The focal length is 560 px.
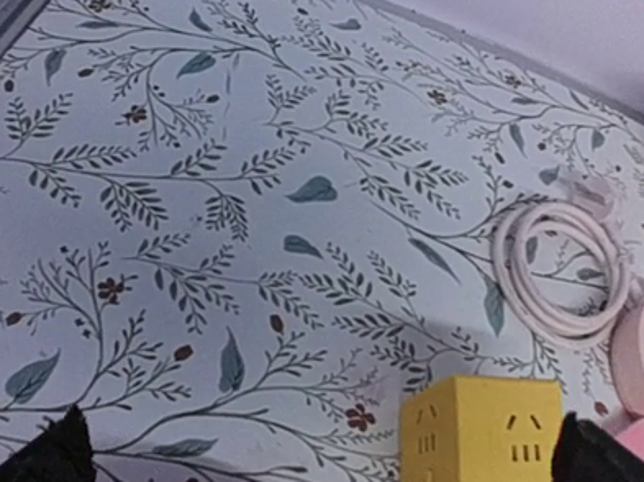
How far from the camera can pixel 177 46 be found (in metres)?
0.354

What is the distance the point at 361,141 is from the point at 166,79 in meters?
0.134

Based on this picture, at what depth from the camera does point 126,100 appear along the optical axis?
32.1cm

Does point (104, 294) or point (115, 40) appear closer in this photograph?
point (104, 294)

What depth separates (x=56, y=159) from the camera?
287 millimetres

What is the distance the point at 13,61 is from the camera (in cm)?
30.8

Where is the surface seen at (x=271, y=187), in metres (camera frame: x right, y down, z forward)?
(-0.030, -0.031, 0.323)

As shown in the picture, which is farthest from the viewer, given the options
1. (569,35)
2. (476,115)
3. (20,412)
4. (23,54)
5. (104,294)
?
(569,35)

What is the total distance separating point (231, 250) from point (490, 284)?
160mm

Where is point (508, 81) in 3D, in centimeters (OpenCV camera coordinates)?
(16.2, -13.5, 45.0)

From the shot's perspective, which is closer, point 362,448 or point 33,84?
point 362,448

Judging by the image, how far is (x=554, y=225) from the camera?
1.202ft

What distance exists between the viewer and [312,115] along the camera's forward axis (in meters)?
0.360

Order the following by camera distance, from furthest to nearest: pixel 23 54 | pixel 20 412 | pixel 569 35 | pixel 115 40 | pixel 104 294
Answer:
pixel 569 35
pixel 115 40
pixel 23 54
pixel 104 294
pixel 20 412

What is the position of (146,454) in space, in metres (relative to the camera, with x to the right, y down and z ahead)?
(-0.078, 0.098, 0.233)

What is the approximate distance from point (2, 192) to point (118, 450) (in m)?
0.148

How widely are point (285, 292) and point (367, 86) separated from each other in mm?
176

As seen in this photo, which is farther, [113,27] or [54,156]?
[113,27]

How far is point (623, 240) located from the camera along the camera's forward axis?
1.302 ft

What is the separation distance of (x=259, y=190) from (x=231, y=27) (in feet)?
0.465

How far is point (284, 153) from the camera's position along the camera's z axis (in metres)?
0.339

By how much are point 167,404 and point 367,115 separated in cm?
23.1

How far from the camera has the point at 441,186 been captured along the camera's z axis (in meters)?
0.365
